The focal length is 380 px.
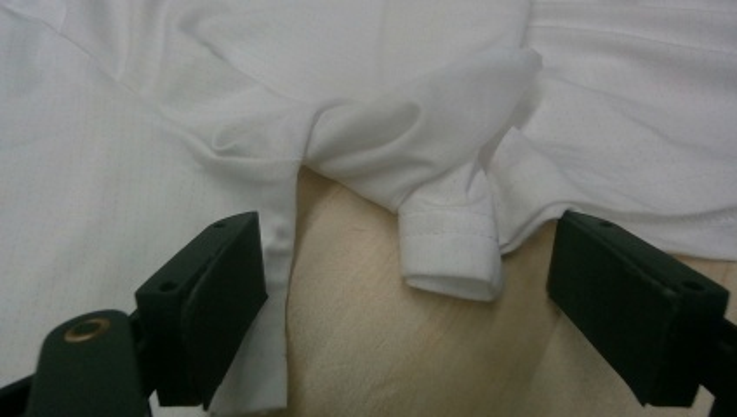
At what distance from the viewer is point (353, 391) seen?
0.320ft

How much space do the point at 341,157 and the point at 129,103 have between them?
93 millimetres

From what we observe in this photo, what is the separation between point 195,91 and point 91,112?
0.126ft

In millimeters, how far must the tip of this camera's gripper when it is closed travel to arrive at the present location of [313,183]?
30

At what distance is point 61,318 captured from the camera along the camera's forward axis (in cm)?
10.3

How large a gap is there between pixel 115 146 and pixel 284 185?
0.073m

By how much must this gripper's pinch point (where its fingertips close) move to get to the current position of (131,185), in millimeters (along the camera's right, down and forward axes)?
(-89, -15, 12)

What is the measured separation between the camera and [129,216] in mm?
121

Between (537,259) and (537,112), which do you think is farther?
(537,112)

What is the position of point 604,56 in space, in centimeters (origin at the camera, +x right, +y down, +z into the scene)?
(9.3, -6.0, 14.7)

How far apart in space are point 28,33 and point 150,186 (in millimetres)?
104

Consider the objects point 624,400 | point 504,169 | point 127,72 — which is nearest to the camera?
point 624,400

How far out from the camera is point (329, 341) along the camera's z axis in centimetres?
10.3

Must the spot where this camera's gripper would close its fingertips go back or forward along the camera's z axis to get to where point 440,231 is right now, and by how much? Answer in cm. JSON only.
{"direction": "back", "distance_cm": 2.0}

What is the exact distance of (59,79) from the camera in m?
0.147

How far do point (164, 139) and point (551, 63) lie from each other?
146mm

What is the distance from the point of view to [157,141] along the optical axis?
13.3 cm

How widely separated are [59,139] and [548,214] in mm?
163

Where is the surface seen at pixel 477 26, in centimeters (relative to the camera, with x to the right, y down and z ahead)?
(4.4, -7.5, 15.4)

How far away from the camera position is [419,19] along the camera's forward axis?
6.29 inches

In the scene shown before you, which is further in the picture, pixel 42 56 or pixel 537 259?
pixel 42 56

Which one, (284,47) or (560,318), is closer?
(560,318)

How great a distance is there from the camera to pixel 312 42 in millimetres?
156

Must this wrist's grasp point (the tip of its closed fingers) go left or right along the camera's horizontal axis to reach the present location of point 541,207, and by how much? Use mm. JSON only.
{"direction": "right", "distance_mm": 36}

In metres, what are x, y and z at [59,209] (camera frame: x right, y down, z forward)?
(-0.100, 0.000, 0.121)

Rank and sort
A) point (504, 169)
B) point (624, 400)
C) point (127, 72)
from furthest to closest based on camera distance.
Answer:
point (127, 72) → point (504, 169) → point (624, 400)

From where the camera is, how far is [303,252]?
9.9 cm
